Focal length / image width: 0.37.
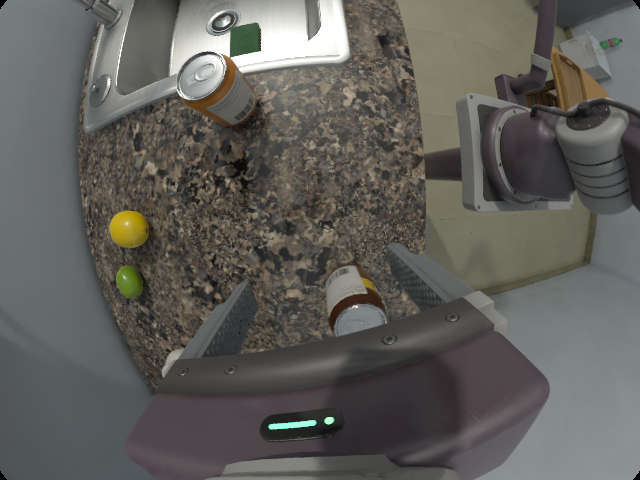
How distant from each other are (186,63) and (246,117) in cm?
11.1

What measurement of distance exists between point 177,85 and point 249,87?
3.45 inches

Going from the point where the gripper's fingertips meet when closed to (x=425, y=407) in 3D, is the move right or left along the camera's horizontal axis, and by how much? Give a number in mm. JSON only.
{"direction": "right", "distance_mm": 21}

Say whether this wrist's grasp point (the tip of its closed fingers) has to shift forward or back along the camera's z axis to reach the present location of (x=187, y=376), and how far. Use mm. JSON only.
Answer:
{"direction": "back", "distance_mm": 120}

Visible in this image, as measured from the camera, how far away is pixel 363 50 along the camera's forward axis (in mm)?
258

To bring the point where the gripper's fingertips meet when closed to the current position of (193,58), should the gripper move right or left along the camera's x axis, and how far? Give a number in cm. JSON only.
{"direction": "left", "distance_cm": 12.5}

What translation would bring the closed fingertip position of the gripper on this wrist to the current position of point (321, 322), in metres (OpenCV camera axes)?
(0.002, 0.100, 0.175)

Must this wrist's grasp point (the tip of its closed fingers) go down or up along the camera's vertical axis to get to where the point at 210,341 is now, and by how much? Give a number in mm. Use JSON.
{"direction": "down", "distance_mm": 22}

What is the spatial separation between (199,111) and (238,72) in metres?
0.06

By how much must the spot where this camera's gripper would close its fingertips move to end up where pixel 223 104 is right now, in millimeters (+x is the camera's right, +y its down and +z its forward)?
(-96, -165, 14)

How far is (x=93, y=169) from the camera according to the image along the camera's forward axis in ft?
0.94

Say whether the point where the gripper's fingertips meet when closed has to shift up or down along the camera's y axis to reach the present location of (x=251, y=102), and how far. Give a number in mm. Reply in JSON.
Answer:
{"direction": "up", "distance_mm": 197}

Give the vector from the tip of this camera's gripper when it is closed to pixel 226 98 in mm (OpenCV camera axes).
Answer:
(-91, -167, 7)

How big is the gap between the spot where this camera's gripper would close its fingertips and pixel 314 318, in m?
0.20

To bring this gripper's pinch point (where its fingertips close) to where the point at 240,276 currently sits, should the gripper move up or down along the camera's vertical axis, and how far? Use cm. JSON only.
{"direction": "down", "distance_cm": 2.5}

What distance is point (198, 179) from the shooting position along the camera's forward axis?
0.987 ft

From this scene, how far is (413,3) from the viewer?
891 mm

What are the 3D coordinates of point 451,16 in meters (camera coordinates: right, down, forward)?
(0.876, -1.489, 0.901)

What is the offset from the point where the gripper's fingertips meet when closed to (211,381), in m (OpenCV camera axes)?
(-0.034, 0.015, -0.123)

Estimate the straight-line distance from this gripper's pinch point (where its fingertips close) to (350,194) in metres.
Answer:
0.16
